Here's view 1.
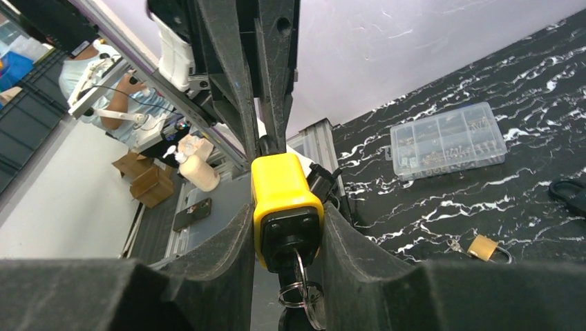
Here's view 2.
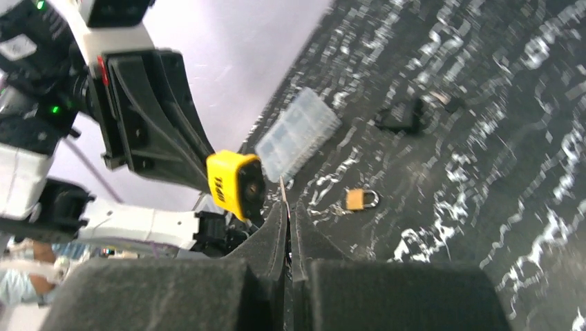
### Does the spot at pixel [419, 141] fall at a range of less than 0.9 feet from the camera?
no

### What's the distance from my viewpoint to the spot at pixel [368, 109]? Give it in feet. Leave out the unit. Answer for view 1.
2.7

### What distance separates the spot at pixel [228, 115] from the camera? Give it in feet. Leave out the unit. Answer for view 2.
2.9

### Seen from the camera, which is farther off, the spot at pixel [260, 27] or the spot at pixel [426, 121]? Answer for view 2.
spot at pixel [260, 27]

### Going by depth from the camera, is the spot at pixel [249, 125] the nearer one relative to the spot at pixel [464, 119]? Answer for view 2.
no

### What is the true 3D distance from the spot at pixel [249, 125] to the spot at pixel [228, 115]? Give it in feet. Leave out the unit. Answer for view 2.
0.2

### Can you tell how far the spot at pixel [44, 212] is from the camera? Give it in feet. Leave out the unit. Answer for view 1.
6.3

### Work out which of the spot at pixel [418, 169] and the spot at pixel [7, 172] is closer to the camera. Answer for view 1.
spot at pixel [418, 169]

